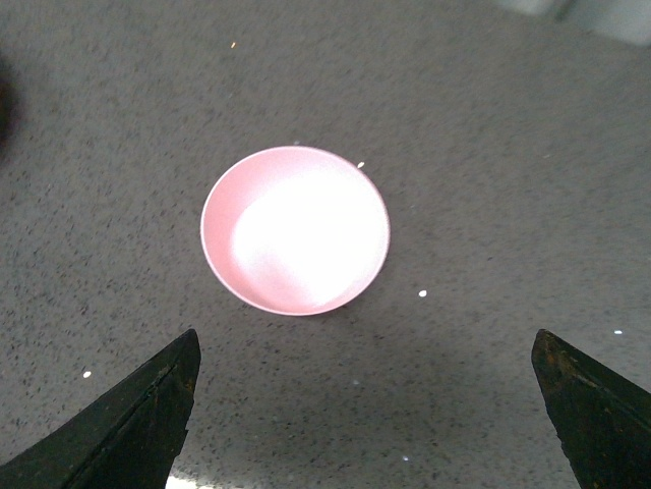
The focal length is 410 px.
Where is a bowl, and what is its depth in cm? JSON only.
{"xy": [295, 219], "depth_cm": 31.0}
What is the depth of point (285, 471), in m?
0.245
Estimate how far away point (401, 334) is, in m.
0.286
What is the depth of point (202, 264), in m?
0.290
